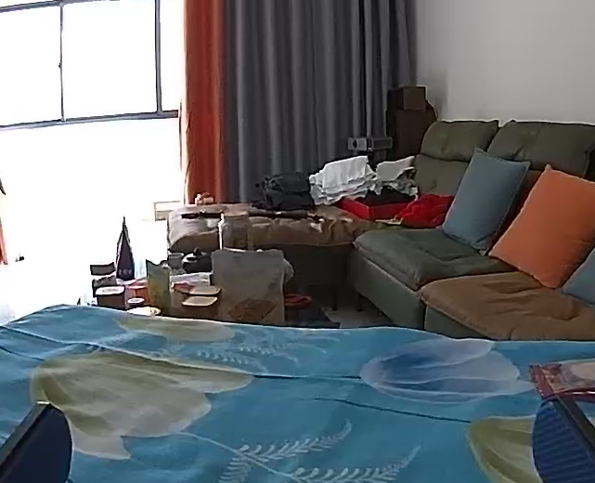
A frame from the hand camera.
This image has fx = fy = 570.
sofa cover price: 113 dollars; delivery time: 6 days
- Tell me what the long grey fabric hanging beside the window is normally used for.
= It is a curtain, normally used to block light and give privacy.
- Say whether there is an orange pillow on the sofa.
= Yes, there is an orange pillow on the sofa.
- How far apart, point to point, are the red wrapper @ x=588, y=380 and the point at x=401, y=156 (meters)?
= 3.38
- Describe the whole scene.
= This is a living room with a bright window, long curtains and a green and brown sofa holding cushions and piled fabric. A cluster of bottles, boxes and other items sits in front of the sofa. In the foreground is a surface covered by a blue cloth with a floral and leaf pattern.
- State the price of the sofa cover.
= The sofa cover costs 113 dollars.
